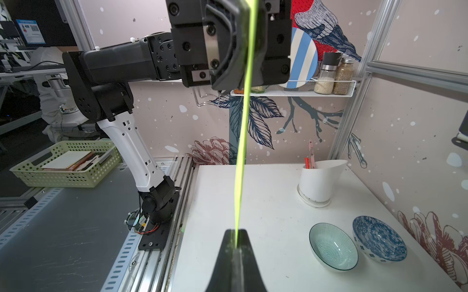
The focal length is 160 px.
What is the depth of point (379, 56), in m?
0.610
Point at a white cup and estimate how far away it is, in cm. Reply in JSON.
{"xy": [317, 180], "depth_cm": 53.1}
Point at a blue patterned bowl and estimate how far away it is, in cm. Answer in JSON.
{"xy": [379, 241], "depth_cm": 47.3}
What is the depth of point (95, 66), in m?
0.291
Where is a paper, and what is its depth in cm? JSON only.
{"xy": [67, 159], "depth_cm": 72.7}
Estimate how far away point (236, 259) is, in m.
0.070
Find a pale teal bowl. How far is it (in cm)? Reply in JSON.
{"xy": [334, 247], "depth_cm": 44.5}
